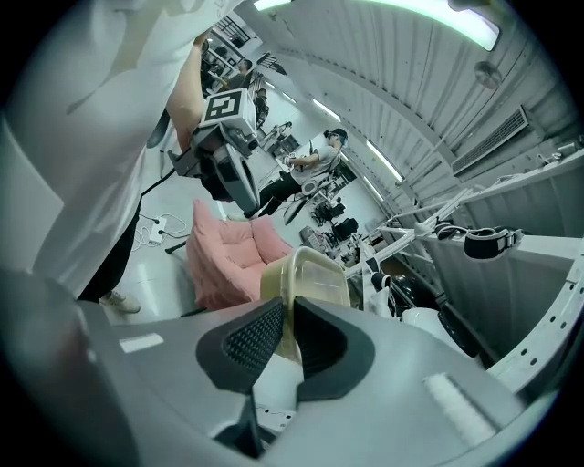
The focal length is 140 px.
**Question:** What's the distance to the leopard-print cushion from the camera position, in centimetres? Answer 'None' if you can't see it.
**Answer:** None

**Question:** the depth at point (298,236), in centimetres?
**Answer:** Around 308.7 cm

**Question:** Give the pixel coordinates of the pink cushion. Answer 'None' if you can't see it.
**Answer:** (224,259)

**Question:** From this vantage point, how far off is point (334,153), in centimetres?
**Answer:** Around 137.2 cm

